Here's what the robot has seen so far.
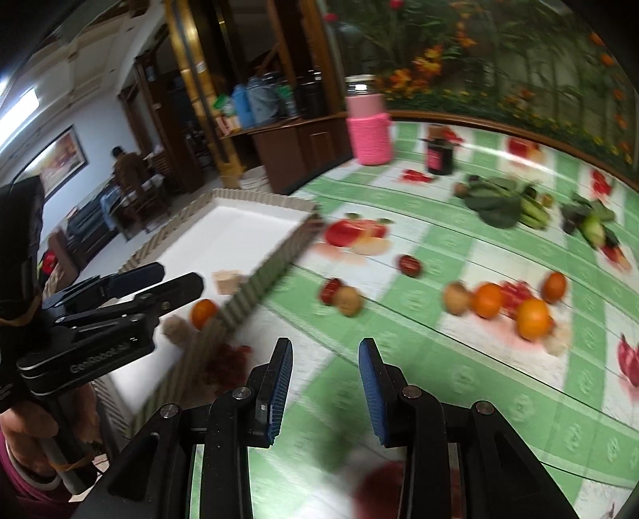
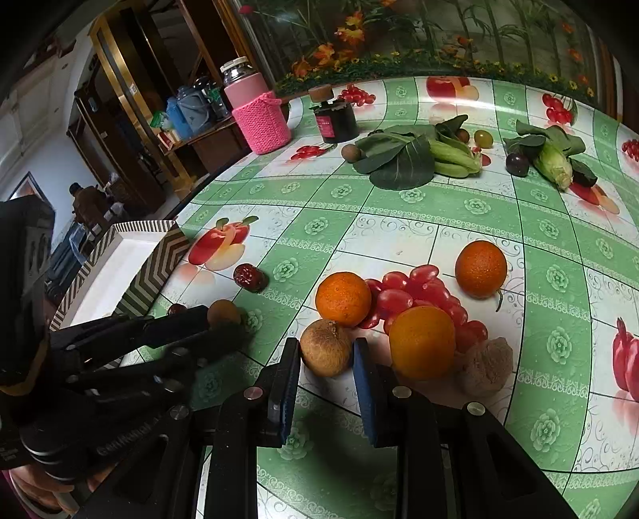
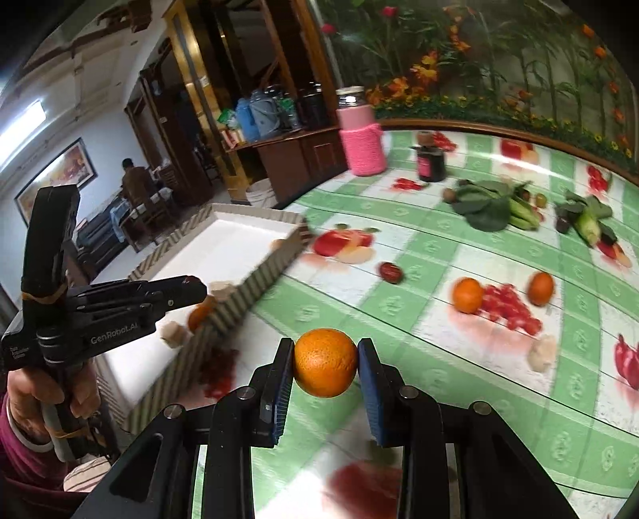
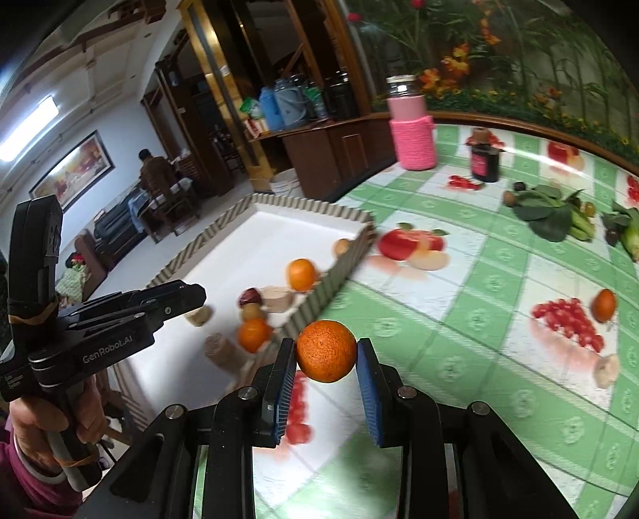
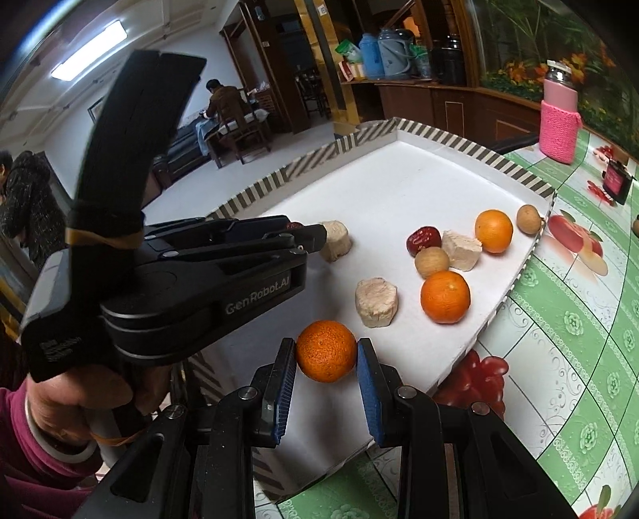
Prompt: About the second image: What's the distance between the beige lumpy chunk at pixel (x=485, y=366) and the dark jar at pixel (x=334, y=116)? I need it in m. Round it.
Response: 0.34 m.

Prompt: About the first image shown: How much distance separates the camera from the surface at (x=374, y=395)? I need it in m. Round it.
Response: 0.08 m.

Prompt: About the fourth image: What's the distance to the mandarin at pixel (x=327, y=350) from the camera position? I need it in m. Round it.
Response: 0.11 m.

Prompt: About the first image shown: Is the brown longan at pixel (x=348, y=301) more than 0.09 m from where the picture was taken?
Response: Yes.

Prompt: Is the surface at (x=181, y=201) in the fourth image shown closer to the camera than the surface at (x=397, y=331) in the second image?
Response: No.

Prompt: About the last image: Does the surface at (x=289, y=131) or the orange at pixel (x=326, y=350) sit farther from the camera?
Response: The surface at (x=289, y=131).

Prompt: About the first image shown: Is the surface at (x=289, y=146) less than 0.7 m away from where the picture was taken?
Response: No.

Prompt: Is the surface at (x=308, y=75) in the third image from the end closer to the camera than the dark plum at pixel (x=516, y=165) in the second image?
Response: No.

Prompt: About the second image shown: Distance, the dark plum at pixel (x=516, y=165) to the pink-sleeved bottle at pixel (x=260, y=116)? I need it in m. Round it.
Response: 0.37 m.

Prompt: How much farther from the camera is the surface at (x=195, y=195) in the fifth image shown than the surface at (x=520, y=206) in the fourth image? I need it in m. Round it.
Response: 2.37 m.

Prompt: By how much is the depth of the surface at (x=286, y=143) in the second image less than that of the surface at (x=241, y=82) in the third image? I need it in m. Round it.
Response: 1.10 m.

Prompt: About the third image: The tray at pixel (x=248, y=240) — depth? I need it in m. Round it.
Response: 0.36 m.

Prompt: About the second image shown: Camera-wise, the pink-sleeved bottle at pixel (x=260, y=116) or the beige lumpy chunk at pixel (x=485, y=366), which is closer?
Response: The beige lumpy chunk.

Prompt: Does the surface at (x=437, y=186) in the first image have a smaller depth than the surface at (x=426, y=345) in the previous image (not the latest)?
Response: No.

